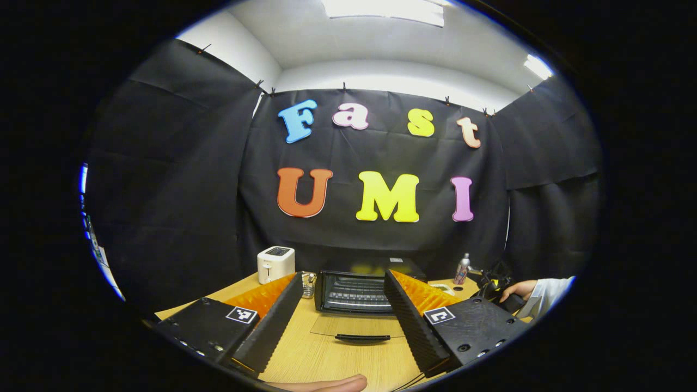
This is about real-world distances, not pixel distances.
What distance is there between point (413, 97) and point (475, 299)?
roughly 53 in
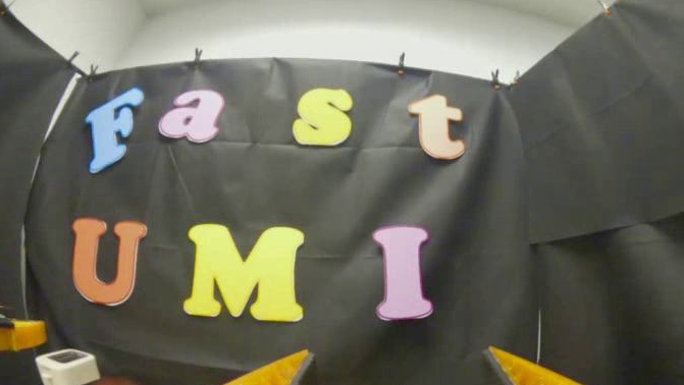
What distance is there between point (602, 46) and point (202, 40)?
roughly 63 in
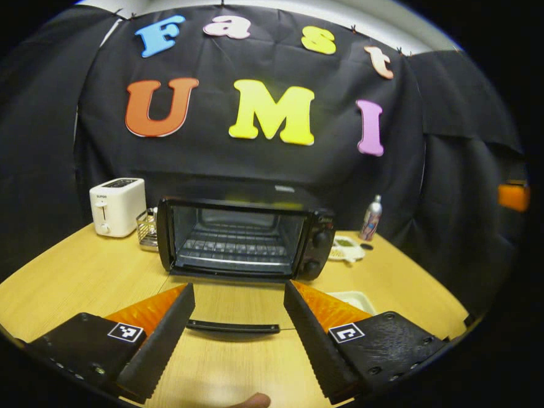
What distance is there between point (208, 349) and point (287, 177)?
roughly 26 in
